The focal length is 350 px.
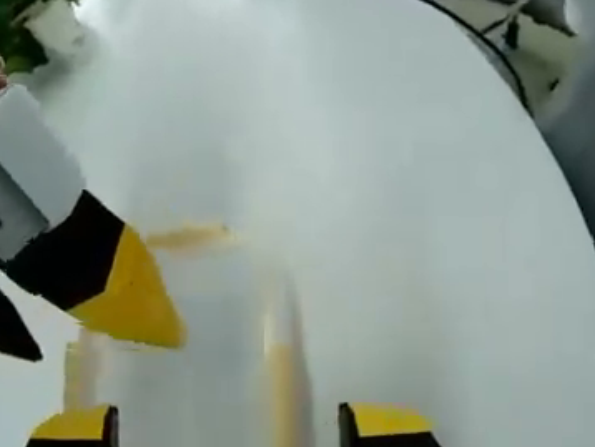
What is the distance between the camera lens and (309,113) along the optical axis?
0.940ft

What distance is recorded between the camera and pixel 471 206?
0.226 meters

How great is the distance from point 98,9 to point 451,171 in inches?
28.10

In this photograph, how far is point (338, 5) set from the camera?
36.2 centimetres

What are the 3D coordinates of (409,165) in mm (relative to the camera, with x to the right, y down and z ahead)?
(84, -43, 249)

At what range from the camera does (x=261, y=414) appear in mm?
188

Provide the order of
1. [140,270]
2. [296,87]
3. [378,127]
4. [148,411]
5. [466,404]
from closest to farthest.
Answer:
[140,270] → [466,404] → [148,411] → [378,127] → [296,87]

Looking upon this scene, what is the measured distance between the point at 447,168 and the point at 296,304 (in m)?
0.147

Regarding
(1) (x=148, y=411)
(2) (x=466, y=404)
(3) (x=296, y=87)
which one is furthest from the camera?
(3) (x=296, y=87)

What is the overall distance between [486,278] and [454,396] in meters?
0.075

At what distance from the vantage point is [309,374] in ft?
0.641

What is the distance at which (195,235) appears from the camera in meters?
0.252

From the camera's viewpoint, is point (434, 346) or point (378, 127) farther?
point (378, 127)

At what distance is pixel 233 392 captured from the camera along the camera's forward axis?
7.72 inches

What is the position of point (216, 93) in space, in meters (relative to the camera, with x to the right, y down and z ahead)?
(-0.074, -0.127, 0.321)

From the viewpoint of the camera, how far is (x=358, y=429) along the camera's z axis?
0.279ft

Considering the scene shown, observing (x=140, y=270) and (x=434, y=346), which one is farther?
(x=434, y=346)

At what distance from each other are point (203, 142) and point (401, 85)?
182mm

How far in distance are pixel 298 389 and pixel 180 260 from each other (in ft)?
0.408

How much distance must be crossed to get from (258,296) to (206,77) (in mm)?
240

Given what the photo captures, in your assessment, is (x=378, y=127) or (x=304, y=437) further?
(x=378, y=127)

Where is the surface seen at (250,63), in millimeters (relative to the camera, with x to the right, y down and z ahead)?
(-42, -163, 333)

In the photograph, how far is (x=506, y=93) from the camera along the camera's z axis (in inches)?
10.46
